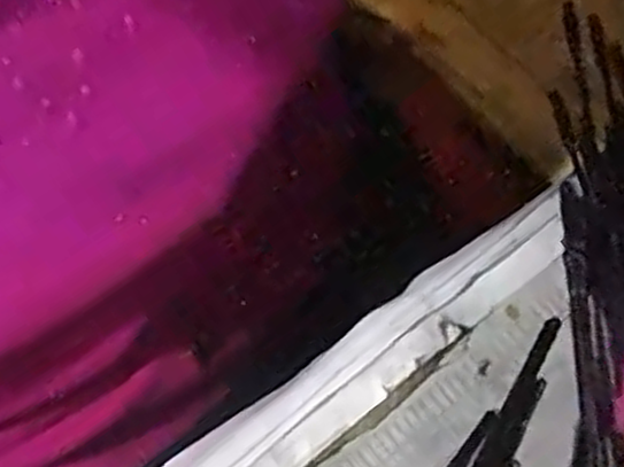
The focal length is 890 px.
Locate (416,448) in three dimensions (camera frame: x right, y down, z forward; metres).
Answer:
(0.029, 0.059, 0.237)

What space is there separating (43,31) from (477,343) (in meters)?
0.133

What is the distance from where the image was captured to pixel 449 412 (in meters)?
0.239

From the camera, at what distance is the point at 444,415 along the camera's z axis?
23.9cm

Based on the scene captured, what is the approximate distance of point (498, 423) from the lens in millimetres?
238

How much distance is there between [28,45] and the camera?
21.5cm

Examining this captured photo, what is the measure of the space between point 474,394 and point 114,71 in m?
0.124

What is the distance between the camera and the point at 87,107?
22.9 centimetres

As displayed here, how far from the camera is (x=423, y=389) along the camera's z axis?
0.792ft

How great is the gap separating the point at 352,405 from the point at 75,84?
105 millimetres

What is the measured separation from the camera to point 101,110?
231 mm

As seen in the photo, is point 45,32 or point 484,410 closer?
point 45,32

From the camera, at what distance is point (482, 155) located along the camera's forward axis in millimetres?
255

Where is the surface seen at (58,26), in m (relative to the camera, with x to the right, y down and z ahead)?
(-0.056, -0.045, 0.215)

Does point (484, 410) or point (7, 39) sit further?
point (484, 410)

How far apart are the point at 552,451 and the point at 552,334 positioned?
33 millimetres

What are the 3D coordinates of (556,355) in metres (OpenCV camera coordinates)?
(0.069, 0.034, 0.242)

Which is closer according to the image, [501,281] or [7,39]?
[7,39]

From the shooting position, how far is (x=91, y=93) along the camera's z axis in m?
0.227

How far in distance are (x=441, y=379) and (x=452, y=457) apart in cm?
2.2

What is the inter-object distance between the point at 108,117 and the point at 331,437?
0.099 metres
